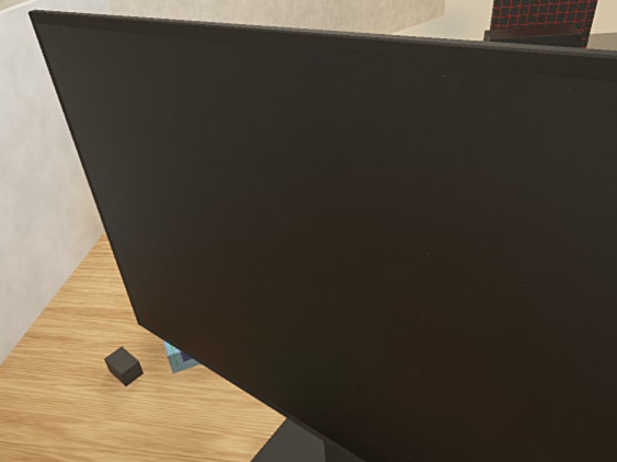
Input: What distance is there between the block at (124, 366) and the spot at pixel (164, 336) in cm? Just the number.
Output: 12.2
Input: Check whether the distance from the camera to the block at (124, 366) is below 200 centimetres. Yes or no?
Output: yes
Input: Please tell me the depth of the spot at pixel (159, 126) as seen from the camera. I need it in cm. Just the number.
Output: 37.8
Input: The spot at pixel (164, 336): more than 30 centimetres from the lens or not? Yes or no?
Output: yes
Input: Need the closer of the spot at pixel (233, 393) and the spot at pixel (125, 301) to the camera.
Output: spot at pixel (233, 393)
